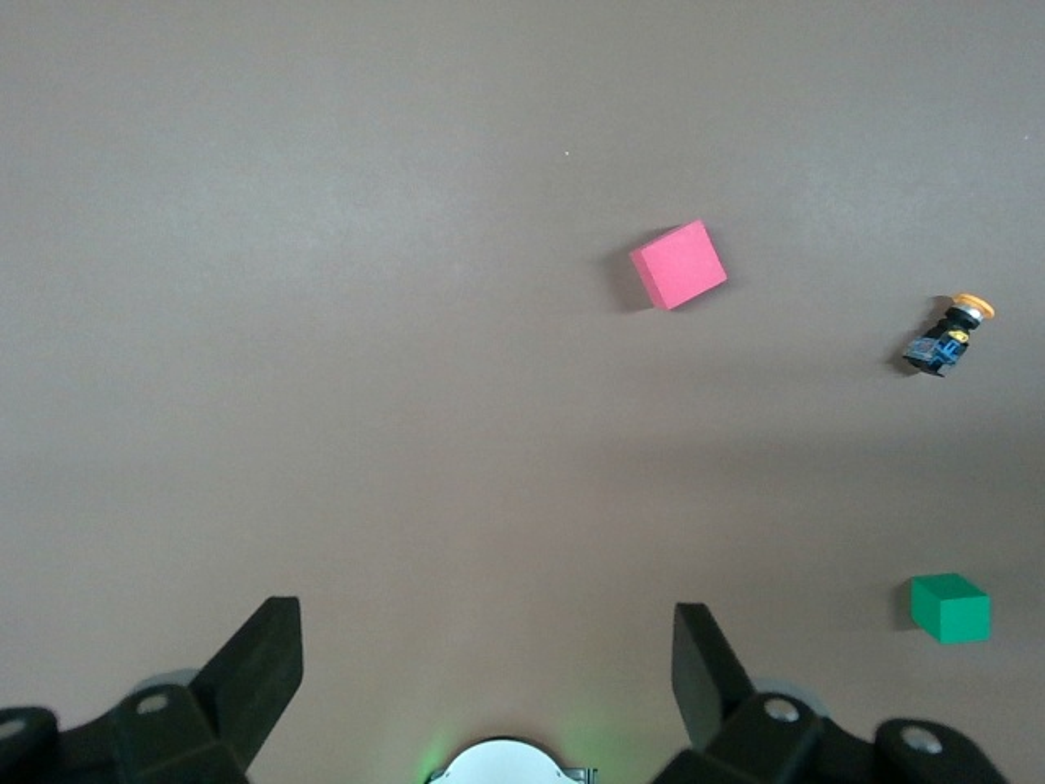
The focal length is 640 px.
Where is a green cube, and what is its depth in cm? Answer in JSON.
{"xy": [949, 605], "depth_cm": 62.7}
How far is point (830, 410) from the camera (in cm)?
64.5
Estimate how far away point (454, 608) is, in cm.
68.9
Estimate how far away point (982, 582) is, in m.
0.68
